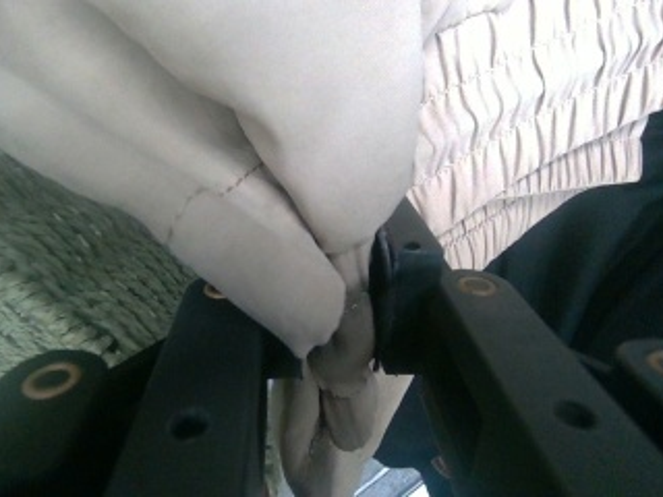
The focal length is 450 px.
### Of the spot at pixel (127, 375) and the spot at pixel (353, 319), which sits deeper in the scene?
spot at pixel (353, 319)

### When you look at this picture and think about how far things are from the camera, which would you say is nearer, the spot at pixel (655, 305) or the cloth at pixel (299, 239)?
cloth at pixel (299, 239)

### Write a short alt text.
A black gripper holds bunched pale fabric with an elastic, gathered section.

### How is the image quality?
The image is somewhat soft and grainy, with bright light on the pale fabric.

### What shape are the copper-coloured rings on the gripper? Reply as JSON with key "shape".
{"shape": "round"}

